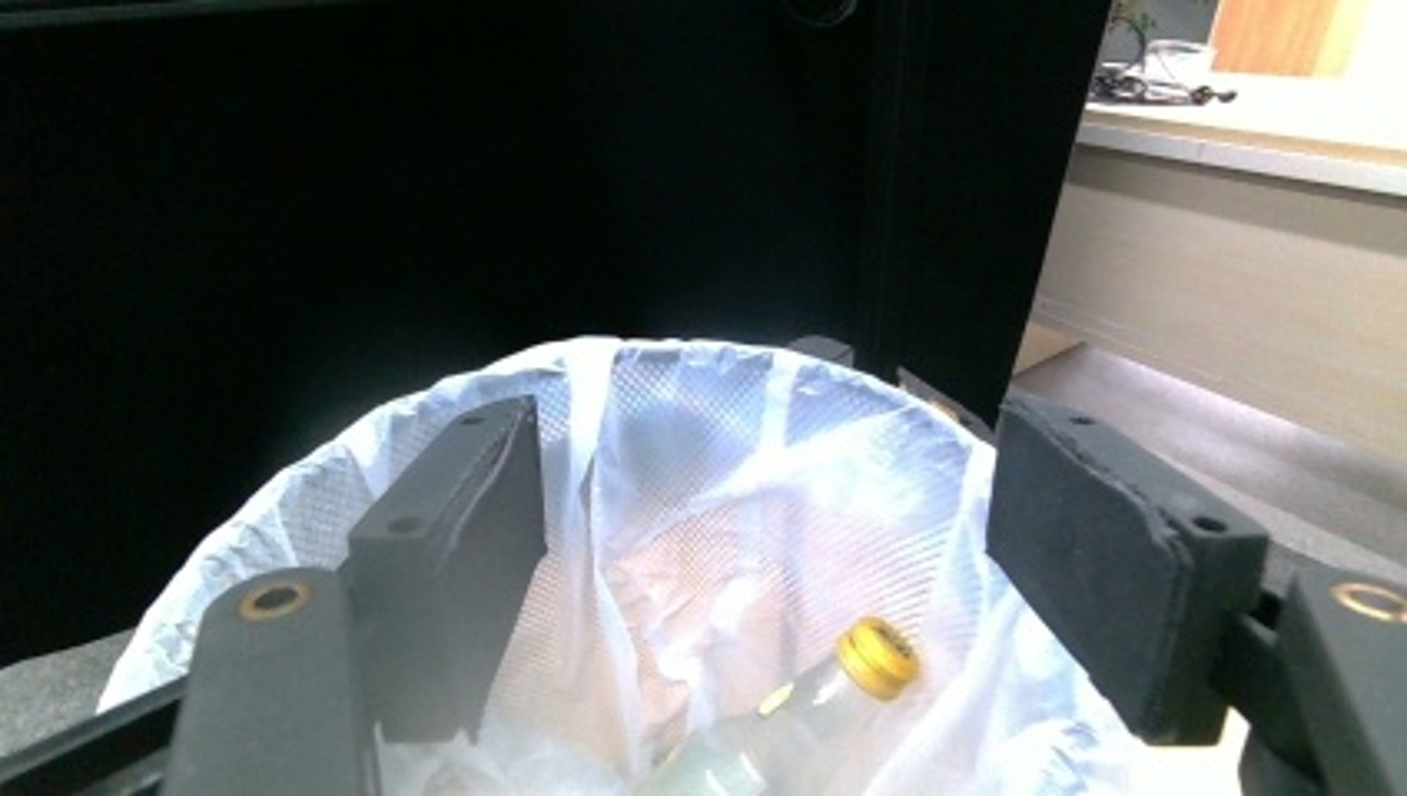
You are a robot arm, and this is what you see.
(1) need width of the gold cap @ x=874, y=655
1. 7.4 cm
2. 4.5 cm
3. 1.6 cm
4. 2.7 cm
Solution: 4. 2.7 cm
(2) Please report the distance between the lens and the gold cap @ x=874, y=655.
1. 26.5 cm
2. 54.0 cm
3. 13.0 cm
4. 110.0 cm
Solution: 1. 26.5 cm
